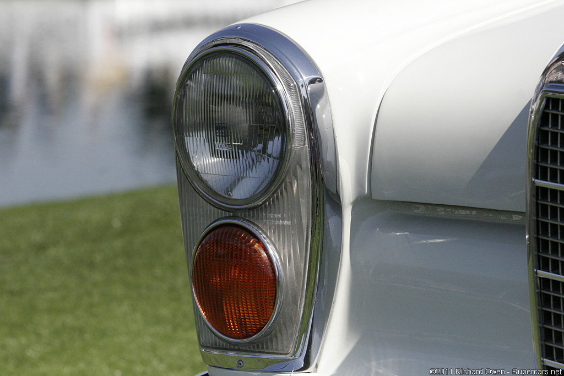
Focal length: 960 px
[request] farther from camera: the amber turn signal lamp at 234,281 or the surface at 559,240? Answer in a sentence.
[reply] Of the pair the amber turn signal lamp at 234,281 and the surface at 559,240, the one farther out is the amber turn signal lamp at 234,281.
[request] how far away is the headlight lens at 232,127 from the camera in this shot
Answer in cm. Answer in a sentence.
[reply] Relative to the camera, the headlight lens at 232,127 sits at a depth of 104.1 cm.
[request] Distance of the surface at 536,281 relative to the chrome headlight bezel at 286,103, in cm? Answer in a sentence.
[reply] Between the chrome headlight bezel at 286,103 and the surface at 536,281, the distance is 30.9 cm.
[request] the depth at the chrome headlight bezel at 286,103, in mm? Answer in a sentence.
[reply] In this image, the depth of the chrome headlight bezel at 286,103 is roughly 1005 mm.
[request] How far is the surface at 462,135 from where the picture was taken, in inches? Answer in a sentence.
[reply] The camera is separated from the surface at 462,135 by 37.8 in.
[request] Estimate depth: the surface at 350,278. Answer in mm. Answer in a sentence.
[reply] Measured from the camera, the surface at 350,278 is 1055 mm away.
